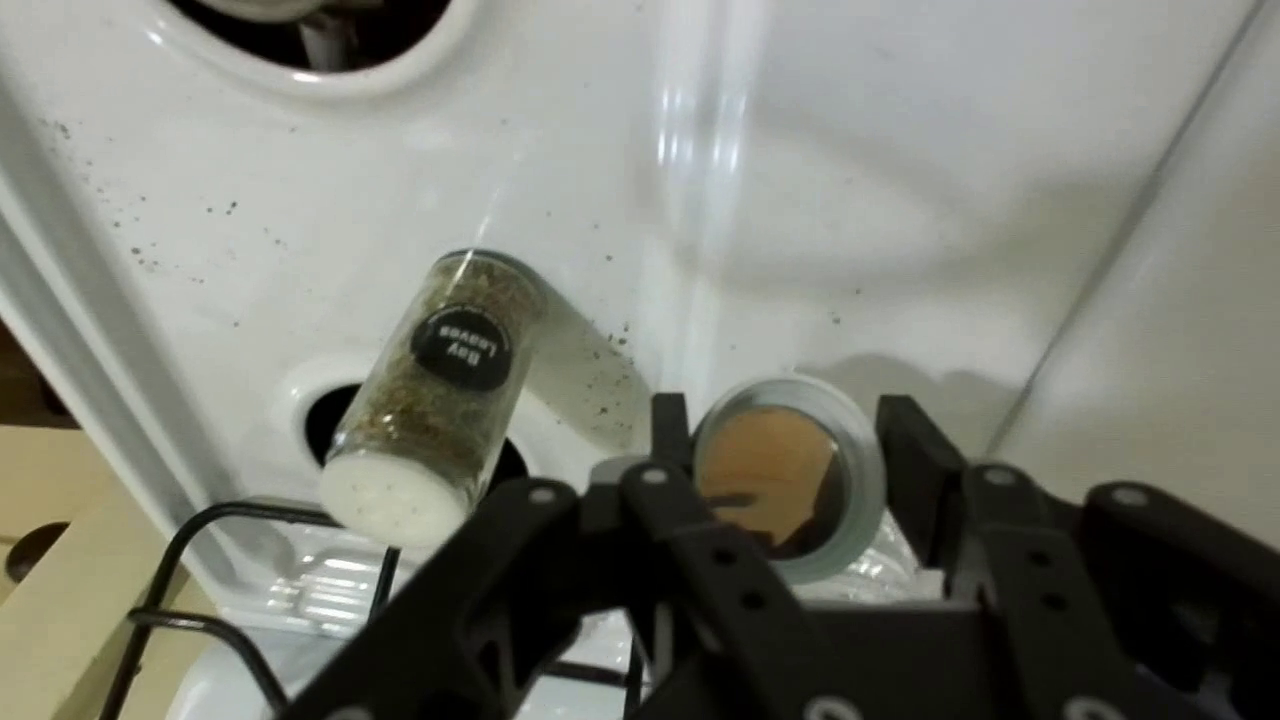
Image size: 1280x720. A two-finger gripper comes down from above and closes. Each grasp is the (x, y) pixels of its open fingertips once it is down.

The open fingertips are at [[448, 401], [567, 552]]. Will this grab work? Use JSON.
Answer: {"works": false, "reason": "finger_hits_object"}

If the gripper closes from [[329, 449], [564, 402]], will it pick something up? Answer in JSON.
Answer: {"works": true}

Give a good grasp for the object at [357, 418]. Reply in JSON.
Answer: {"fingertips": [[322, 370], [535, 462]]}

